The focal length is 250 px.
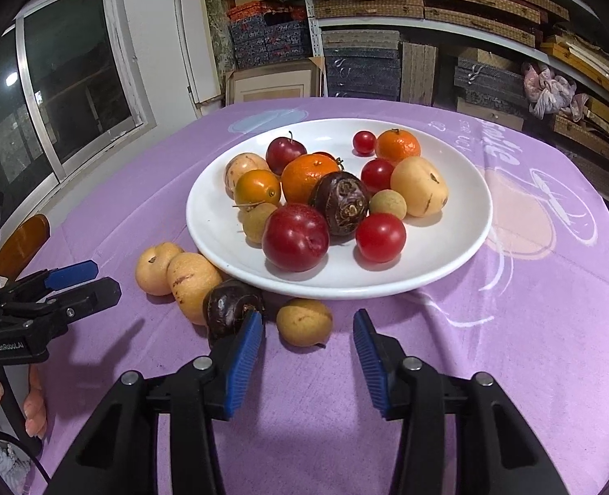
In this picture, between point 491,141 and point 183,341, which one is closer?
point 183,341

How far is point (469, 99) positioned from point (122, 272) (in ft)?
4.357

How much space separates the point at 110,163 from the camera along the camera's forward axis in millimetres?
938

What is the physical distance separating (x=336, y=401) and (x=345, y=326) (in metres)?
0.045

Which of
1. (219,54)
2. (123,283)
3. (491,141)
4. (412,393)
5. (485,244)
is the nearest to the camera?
(412,393)

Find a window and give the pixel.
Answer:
(57,108)

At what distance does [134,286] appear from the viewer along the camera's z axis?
18.4 centimetres

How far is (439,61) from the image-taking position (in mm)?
845

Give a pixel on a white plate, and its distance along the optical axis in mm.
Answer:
[453,246], 140 mm

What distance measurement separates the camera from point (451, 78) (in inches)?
35.05

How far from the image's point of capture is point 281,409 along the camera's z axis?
0.111 meters

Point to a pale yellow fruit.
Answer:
[157, 267]

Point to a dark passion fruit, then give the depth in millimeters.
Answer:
[230, 306], 114 millimeters

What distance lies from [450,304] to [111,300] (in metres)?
0.216

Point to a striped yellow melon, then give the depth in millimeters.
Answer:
(194,285), 125 millimeters

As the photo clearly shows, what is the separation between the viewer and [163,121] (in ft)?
3.716

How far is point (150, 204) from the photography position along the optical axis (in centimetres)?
28.1

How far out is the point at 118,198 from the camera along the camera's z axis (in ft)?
1.057

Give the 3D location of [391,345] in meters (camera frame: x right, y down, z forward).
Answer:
(0.034, 0.038, 0.087)

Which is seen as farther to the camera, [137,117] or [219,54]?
[219,54]

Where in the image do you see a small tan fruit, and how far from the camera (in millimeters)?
(304, 322), 120 millimeters

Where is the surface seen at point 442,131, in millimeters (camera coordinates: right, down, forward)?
(230, -195, 341)

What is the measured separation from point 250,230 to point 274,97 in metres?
1.344
